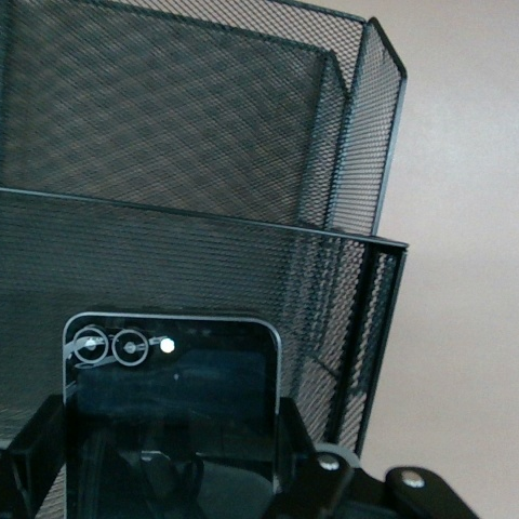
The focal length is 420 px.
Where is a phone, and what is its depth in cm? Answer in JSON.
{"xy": [171, 395], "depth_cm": 13.6}
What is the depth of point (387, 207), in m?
0.358
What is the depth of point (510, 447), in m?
0.419
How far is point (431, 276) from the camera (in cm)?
37.4
